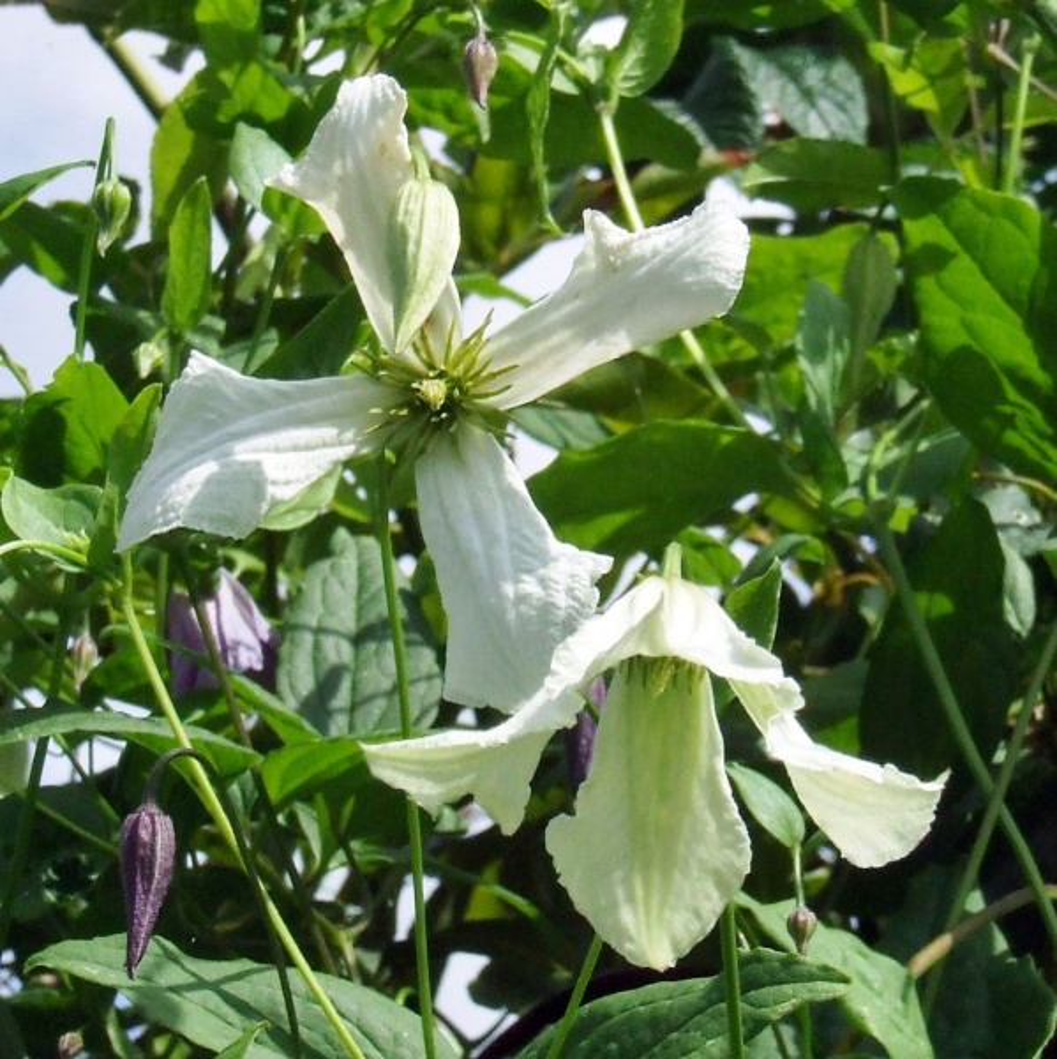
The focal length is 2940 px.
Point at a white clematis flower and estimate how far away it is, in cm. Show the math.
Pixel: (431, 394)
Opposite edges: (124, 548), (590, 214)
Span in pixels = √((590 - 124)² + (548 - 214)²) = 573 px
Physical span ≈ 8.4 cm
Distance from the camera = focal length · physical span / span in pixels = 2940 · 8.4 / 573 = 43.1 cm
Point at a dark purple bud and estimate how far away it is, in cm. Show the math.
Pixel: (145, 874)
Opposite edges: (133, 976), (152, 800)
Span in pixels = √((152 - 133)² + (976 - 800)²) = 177 px
Physical span ≈ 2.7 cm
Distance from the camera = focal length · physical span / span in pixels = 2940 · 2.7 / 177 = 44.8 cm
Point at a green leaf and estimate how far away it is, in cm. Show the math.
Pixel: (696, 1010)
Opposite edges: (519, 1052), (840, 975)
Span in pixels = √((840 - 519)² + (1052 - 975)²) = 330 px
Physical span ≈ 4.7 cm
Distance from the camera = focal length · physical span / span in pixels = 2940 · 4.7 / 330 = 41.9 cm
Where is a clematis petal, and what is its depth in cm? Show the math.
Pixel: (653, 826)
Opposite edges: (646, 964), (667, 689)
Span in pixels = √((667 - 646)² + (964 - 689)²) = 276 px
Physical span ≈ 3.8 cm
Distance from the camera = focal length · physical span / span in pixels = 2940 · 3.8 / 276 = 40.5 cm
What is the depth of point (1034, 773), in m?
0.603
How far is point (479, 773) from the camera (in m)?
0.396
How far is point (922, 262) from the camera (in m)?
0.541
